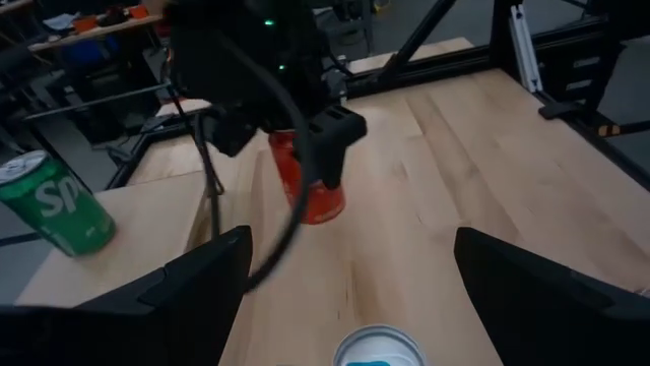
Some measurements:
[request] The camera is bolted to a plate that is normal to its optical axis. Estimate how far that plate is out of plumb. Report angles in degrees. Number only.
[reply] 40
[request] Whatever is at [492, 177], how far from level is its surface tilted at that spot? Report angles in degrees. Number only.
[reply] 0
